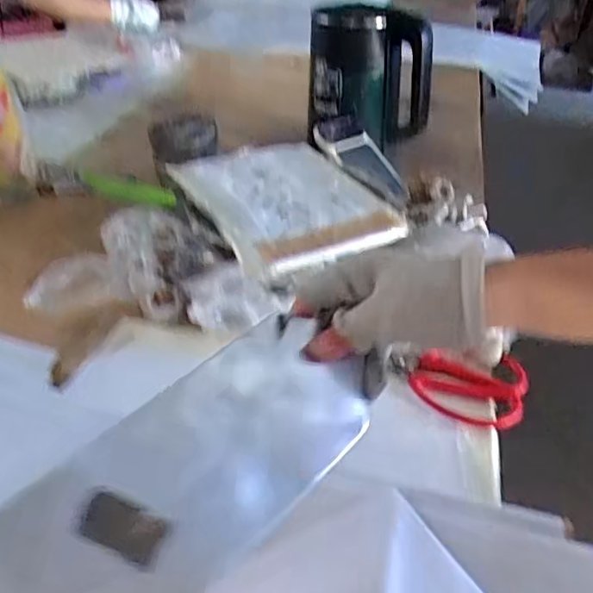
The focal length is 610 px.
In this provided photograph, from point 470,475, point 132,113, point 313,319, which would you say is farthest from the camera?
point 132,113

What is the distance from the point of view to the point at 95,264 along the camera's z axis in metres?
0.618

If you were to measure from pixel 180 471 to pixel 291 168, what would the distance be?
449 mm

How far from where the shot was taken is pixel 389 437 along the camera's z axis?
1.543 feet

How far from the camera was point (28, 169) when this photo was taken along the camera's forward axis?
31.51 inches

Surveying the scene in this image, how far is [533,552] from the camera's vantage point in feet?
1.282

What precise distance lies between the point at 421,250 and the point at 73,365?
34.4 centimetres

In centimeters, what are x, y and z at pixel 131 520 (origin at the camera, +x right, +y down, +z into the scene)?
(-8.3, 11.3, 30.6)

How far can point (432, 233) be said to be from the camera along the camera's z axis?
641mm

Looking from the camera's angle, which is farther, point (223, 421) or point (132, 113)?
point (132, 113)

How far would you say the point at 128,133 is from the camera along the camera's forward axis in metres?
1.113

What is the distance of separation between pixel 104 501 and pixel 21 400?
0.730ft

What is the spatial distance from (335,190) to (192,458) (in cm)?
38.6

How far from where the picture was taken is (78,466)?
11.59 inches

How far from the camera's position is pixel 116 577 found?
29.1 cm

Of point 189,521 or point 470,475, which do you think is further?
point 470,475

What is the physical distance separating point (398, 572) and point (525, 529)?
100 mm

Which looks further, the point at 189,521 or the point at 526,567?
the point at 526,567

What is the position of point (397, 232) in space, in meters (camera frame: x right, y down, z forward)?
(0.100, -0.063, 0.595)

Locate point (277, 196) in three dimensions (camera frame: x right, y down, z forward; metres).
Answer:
(-0.020, -0.106, 0.647)

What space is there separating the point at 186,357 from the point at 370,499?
215 millimetres

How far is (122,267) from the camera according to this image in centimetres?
62.7

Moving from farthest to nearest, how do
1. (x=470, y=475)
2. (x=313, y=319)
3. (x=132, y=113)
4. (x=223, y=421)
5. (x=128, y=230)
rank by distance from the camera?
(x=132, y=113), (x=128, y=230), (x=470, y=475), (x=313, y=319), (x=223, y=421)
